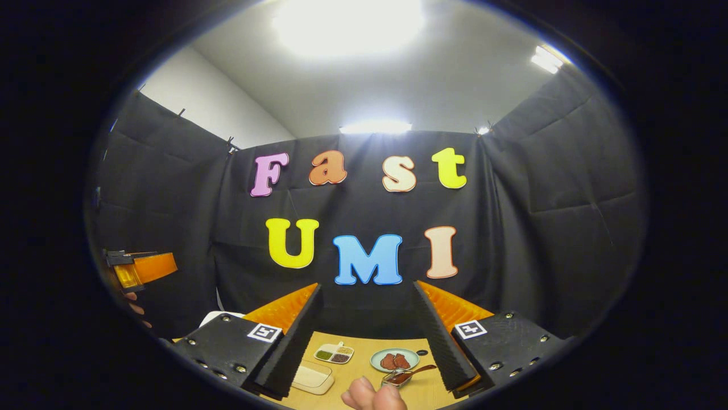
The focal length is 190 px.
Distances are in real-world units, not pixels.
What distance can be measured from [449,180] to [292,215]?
92.7cm

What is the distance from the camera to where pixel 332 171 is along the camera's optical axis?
3.385 feet

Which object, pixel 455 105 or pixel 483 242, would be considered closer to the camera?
pixel 483 242

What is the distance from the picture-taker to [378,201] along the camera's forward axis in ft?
3.21

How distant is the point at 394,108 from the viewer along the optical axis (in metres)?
2.43

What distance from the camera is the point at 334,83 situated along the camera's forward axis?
189.2 centimetres

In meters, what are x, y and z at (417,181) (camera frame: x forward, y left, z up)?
(0.996, -0.288, 0.171)

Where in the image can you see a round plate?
[394,360]

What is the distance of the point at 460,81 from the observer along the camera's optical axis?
5.295 ft

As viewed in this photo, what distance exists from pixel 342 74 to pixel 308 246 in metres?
2.31

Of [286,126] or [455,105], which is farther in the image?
[286,126]

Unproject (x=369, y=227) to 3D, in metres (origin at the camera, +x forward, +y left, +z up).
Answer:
(0.946, -0.018, -0.113)

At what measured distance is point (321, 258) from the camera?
0.92 metres

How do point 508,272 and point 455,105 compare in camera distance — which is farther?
point 455,105

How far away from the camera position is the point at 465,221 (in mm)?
896

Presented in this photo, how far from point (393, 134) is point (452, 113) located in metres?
2.10

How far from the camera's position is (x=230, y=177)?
3.543ft

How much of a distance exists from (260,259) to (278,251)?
0.15 m
